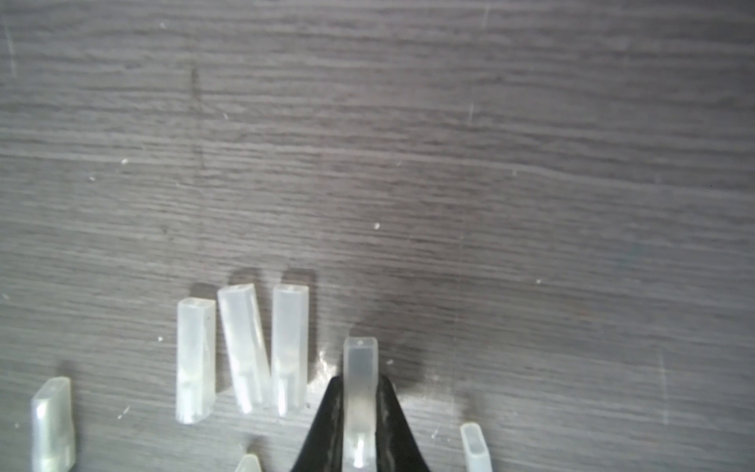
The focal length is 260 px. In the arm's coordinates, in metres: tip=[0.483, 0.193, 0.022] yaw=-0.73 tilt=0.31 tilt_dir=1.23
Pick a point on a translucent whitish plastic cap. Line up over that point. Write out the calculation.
Translucent whitish plastic cap: pixel (53, 436)
Where the gripper would land: (365, 388)
Gap right in the image ≈ -0.134 m
Gap up in the image ≈ -0.033 m
Image right, in the arm's axes = (cos(yaw), sin(yaw)) = (cos(-0.73), sin(-0.73)) = (0.745, -0.667)
Image up, in the arm's axes = (-sin(yaw), cos(yaw)) = (0.667, 0.745)
Move = gap right × image right + gap up × image up = -0.134 × (0.745, -0.667) + (-0.033) × (0.667, 0.745) = (-0.122, 0.065) m
Goal = tip + move = (0.483, 0.193) + (-0.122, 0.065) = (0.361, 0.258) m
Distance to move = √((-0.122)² + 0.065²) = 0.138 m
Already lined up (within 0.02 m)? 0.138 ≥ 0.02, so no
